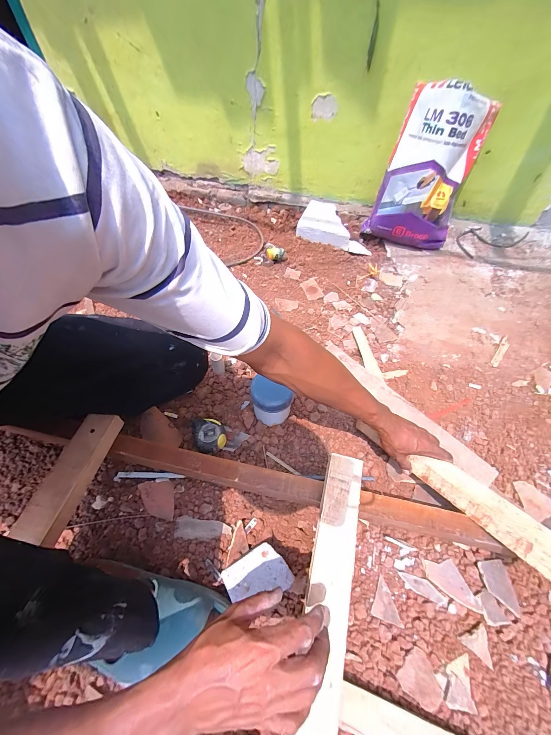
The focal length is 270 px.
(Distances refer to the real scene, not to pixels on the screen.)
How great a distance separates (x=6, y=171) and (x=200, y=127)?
1.491 m

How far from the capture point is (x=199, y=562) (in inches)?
18.40

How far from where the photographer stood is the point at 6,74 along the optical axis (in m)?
0.113

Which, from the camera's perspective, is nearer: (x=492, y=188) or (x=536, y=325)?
(x=536, y=325)

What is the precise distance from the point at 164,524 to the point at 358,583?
1.229ft

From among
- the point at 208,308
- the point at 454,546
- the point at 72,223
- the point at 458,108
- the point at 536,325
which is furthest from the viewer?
the point at 536,325

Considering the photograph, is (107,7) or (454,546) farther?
(107,7)

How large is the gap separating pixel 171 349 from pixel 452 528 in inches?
21.73

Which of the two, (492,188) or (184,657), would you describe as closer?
(184,657)

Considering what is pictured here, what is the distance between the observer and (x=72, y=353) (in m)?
0.428

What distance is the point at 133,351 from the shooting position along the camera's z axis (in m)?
0.445

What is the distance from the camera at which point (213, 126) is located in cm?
119.6

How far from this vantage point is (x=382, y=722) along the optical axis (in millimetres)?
361

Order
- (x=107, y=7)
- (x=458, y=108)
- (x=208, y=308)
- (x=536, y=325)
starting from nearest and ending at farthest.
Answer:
(x=208, y=308) < (x=458, y=108) < (x=536, y=325) < (x=107, y=7)

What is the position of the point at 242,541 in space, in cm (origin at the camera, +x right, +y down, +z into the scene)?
(-6.2, 32.3, 48.8)

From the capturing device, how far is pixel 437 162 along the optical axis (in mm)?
890

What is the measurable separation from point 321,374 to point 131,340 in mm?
321

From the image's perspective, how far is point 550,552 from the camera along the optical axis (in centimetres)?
35.8

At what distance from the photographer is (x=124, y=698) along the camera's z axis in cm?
22.6

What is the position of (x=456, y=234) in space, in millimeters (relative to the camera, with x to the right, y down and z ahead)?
(790, -584, 1183)

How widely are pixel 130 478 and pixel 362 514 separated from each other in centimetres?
46.5

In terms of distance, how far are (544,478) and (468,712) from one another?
455mm

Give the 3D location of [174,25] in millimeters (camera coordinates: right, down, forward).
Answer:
(-374, -1251, 986)
